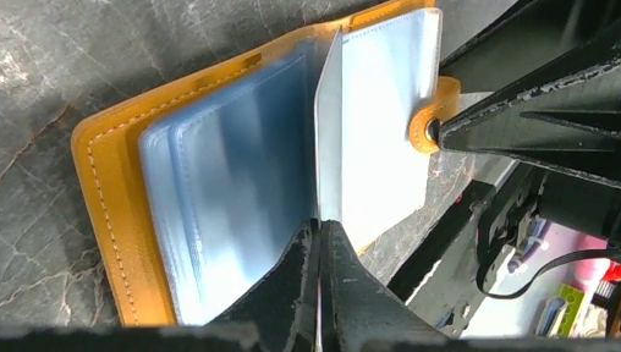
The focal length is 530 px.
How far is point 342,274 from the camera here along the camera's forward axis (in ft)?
0.339

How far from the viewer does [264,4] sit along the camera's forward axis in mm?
152

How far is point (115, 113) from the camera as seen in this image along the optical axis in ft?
0.397

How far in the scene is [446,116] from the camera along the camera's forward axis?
0.739 ft

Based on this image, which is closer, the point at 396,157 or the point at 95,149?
the point at 95,149

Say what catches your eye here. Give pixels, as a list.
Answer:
- card [329, 137]

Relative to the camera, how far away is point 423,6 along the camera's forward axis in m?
0.208

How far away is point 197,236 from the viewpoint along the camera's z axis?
14.9 centimetres

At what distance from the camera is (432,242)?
32.9 centimetres

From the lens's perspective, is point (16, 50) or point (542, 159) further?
point (542, 159)

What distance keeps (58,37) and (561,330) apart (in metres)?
0.772

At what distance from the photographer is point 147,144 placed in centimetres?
12.7

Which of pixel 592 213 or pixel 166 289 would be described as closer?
pixel 166 289

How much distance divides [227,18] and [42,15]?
49 mm

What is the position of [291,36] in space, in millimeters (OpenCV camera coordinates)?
(-6, -42, 160)

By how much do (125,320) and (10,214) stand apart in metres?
0.045

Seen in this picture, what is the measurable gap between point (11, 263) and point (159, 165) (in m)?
0.039

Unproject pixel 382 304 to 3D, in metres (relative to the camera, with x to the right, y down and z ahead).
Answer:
(0.012, 0.021, 0.088)
